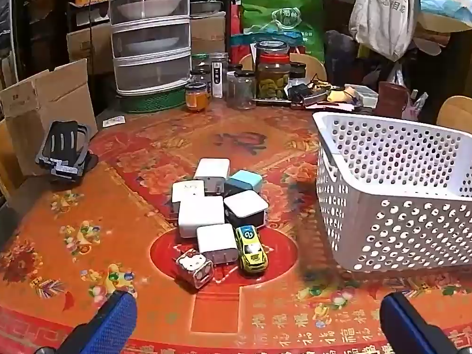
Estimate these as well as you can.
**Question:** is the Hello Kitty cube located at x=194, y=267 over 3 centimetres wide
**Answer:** yep

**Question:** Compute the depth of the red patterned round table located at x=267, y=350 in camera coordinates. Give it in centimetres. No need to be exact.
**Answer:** about 25 centimetres

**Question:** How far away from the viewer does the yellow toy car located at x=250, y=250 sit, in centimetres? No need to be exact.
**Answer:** about 32 centimetres

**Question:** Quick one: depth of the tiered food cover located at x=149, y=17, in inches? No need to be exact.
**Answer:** about 25 inches

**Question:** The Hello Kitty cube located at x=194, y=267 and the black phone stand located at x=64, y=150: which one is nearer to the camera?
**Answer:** the Hello Kitty cube

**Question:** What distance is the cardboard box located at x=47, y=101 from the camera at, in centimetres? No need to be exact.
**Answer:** about 42 centimetres

